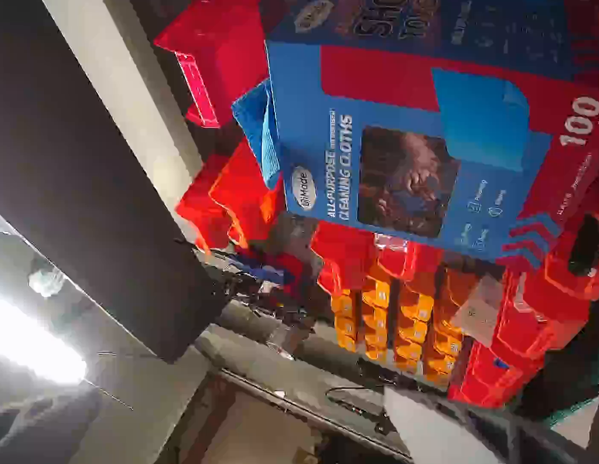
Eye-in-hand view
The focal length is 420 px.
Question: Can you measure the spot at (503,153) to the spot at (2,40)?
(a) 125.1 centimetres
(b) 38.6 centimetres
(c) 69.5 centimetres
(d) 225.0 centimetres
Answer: c

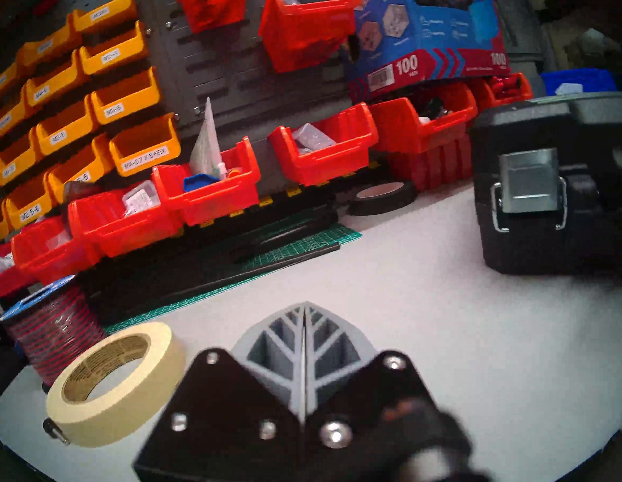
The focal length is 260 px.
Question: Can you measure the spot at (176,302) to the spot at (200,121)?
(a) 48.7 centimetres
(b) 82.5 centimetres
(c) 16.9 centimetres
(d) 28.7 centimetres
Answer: d

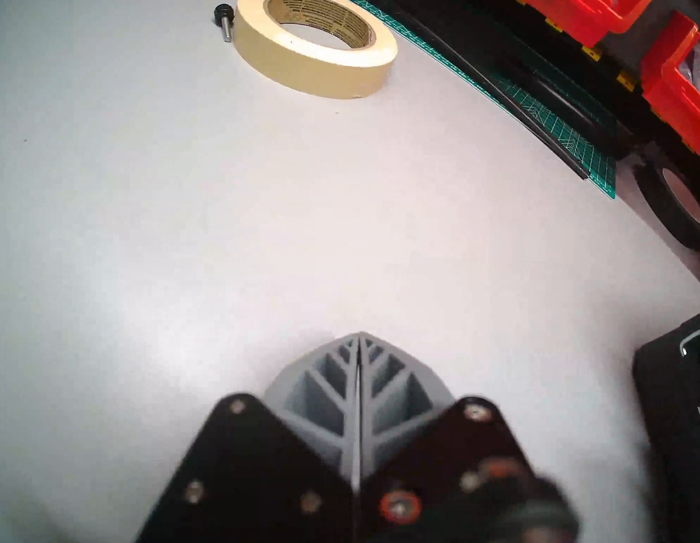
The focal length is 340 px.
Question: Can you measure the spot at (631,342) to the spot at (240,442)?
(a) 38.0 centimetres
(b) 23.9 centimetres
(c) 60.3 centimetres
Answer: b

